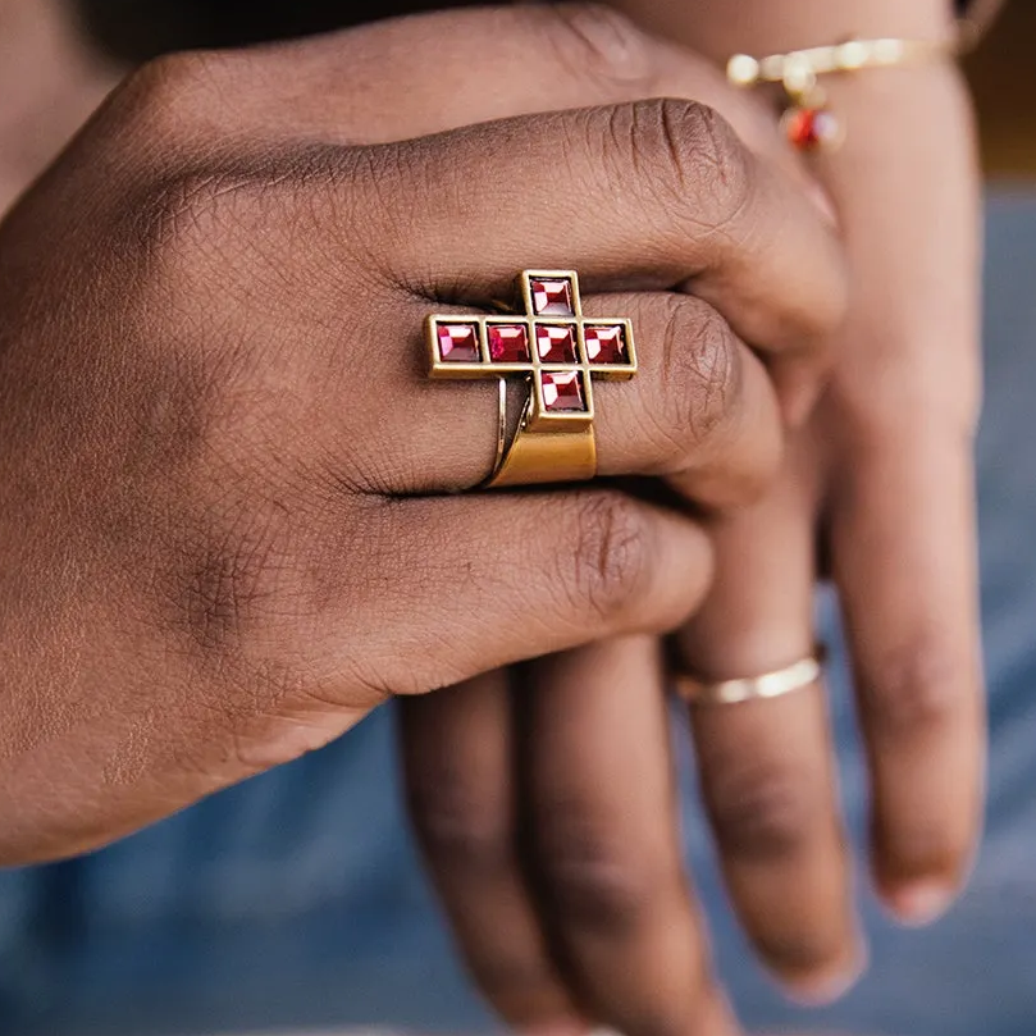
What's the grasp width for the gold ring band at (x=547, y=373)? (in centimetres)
roughly 2 centimetres

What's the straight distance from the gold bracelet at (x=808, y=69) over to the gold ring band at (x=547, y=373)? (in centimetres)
roughly 8 centimetres

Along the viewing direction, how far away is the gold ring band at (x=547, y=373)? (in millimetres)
roughly 239 millimetres

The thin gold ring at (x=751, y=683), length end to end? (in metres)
roughly 0.02 metres

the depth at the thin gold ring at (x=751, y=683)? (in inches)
roughly 11 inches

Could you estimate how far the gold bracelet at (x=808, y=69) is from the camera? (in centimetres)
roughly 30 centimetres

